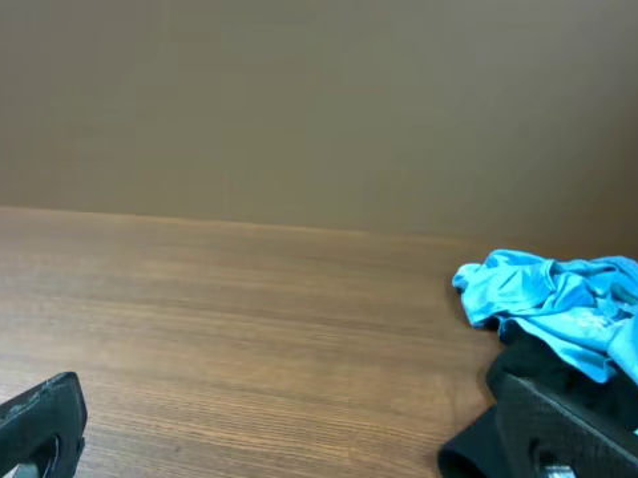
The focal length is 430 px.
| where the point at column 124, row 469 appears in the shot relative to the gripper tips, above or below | Below |
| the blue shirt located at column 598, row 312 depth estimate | 37.2 cm |
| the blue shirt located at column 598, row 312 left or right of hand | Right |
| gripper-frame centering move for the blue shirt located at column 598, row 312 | Right 25.7 cm, down 14.3 cm |
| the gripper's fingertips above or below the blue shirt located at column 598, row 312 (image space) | Below |
